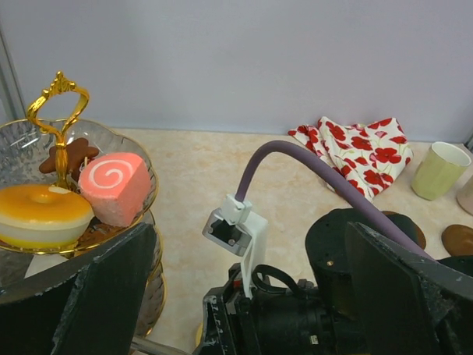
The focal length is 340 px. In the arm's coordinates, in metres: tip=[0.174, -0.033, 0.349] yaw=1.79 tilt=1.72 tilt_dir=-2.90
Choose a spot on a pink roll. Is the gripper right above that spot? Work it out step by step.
Pink roll: pixel (115, 181)
Going straight down, the gripper lands: below the image
Offset right in the image ≈ -0.095 m
Offset up in the image ≈ 0.106 m
Image right, in the arm's axes = (cos(yaw), sin(yaw)) = (cos(1.79), sin(1.79)) = (-0.217, 0.976)
Image up, in the arm's axes = (-sin(yaw), cos(yaw)) = (-0.976, -0.217)
Move = offset right × image right + offset up × image up = -0.095 × (-0.217, 0.976) + 0.106 × (-0.976, -0.217) = (-0.083, -0.116) m
Target = tip + move = (0.174, -0.033) + (-0.083, -0.116) = (0.091, -0.149) m
Length of the move = √((-0.083)² + (-0.116)²) = 0.143 m
Lined up (within 0.02 m)? 0.143 ≥ 0.02, so no
